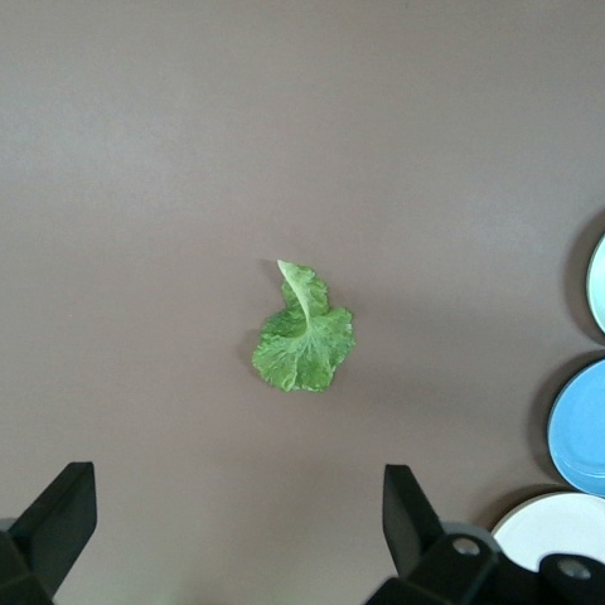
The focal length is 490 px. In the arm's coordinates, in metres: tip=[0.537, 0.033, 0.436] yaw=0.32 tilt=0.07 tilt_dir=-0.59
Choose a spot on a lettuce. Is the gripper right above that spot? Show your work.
Lettuce: at (306, 339)
Where the gripper would land: (246, 308)
Offset right in the image ~ 0.072 m
Offset up in the image ~ -0.038 m
Image right, in the arm's axes = (cos(yaw), sin(yaw)) = (cos(0.32), sin(0.32)) = (0.949, 0.315)
Image up, in the arm's axes = (-sin(yaw), cos(yaw)) = (-0.315, 0.949)
Move = offset right * image right + offset up * image up = 0.072 * (0.949, 0.315) + (-0.038) * (-0.315, 0.949) = (0.080, -0.013) m
Target = tip + move = (0.537, 0.033) + (0.080, -0.013) = (0.617, 0.020) m
Distance to move = sqrt(0.080**2 + (-0.013)**2) = 0.081 m
Lined up (within 0.02 m)? 0.081 >= 0.02, so no
